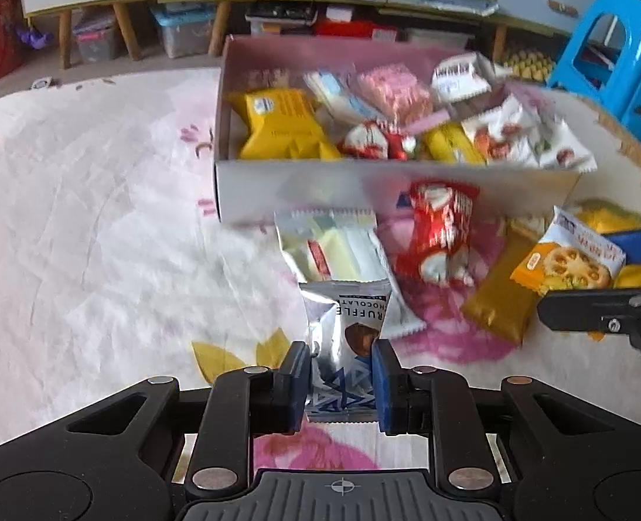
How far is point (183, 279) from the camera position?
0.780 feet

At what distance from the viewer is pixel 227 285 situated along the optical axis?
239 millimetres

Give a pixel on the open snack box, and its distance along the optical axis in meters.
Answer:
(285,190), 0.248 meters

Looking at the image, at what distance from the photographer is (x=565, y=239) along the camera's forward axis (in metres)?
0.18

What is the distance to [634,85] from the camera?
83.9 cm

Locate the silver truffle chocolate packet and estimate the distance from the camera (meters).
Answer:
(344, 338), 0.147 meters

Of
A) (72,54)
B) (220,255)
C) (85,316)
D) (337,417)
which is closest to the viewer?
(337,417)

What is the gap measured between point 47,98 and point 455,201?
38.2 centimetres

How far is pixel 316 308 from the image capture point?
0.503ft

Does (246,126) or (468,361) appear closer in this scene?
(468,361)

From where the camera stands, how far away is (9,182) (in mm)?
273

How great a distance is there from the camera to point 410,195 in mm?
250

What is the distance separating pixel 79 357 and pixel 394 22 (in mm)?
1177

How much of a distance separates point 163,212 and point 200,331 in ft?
0.30

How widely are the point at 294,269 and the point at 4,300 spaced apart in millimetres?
179

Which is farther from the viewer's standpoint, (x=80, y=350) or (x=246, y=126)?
(x=246, y=126)

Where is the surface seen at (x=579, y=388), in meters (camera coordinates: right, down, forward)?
(0.144, 0.073, 0.206)

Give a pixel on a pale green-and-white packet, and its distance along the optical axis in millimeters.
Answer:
(338, 249), 244 millimeters

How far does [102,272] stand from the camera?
0.23m

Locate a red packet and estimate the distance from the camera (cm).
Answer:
[441,232], 24.1 cm

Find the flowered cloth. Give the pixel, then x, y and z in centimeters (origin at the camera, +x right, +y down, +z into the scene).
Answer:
(51, 249), at (-17.1, -0.5, 24.0)

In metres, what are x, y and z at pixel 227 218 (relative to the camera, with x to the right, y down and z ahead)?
(-0.056, -0.025, 0.259)
